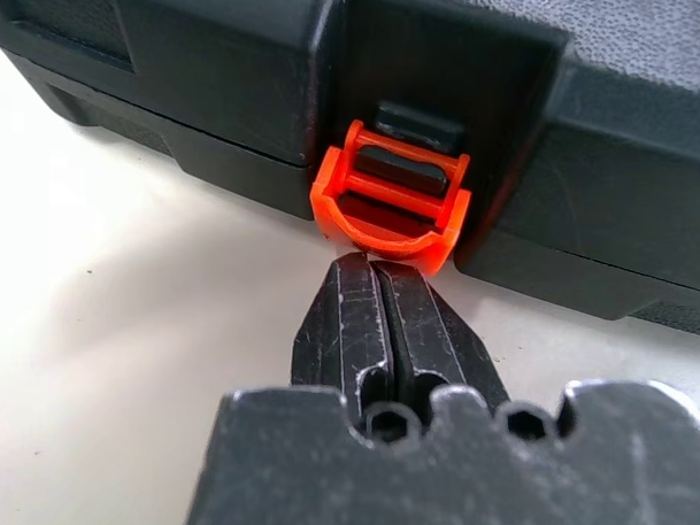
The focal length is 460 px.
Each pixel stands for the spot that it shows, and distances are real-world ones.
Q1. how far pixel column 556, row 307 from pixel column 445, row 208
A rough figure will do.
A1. ~2 in

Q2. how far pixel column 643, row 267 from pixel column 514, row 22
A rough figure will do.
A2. ~2 in

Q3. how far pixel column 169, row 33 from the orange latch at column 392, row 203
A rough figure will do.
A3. ~2 in

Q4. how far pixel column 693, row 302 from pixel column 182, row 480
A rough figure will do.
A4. ~4 in

